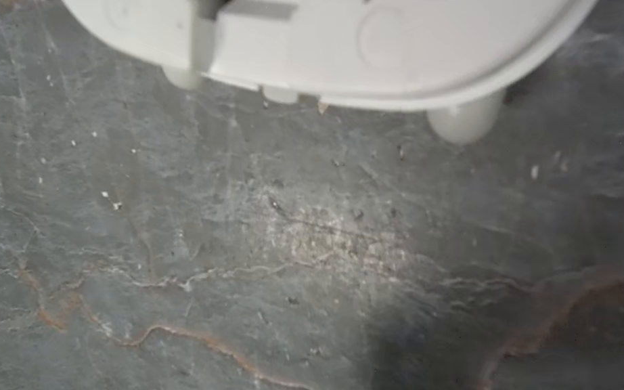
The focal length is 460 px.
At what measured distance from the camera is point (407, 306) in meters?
0.103

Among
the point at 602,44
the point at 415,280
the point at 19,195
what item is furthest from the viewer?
the point at 19,195

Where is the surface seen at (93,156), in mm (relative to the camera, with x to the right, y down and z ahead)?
(-64, -11, 136)

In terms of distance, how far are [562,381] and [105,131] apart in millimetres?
129

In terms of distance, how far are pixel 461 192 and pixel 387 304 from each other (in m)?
0.030

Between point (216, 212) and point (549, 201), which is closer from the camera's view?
point (549, 201)

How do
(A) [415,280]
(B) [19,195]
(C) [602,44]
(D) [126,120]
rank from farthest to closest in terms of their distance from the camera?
(B) [19,195], (D) [126,120], (A) [415,280], (C) [602,44]

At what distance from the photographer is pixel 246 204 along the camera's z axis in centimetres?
11.6

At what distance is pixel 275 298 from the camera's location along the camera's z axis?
0.119 metres

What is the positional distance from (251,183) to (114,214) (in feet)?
0.165

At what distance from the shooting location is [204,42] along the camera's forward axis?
69 millimetres

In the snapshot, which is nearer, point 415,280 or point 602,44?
point 602,44

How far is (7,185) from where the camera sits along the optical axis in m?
0.156

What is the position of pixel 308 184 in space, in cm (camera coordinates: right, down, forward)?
(-0.1, -0.2, 10.8)

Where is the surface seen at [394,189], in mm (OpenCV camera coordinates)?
(18, -1, 99)

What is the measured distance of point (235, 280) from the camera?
12.3 centimetres

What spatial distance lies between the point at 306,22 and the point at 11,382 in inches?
7.57

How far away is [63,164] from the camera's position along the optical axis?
0.467 feet

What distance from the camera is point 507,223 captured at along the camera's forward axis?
0.090 meters

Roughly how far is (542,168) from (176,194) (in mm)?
90

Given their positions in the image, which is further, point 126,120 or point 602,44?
point 126,120

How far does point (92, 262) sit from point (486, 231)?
11.9 cm

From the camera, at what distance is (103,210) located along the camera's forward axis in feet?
0.458
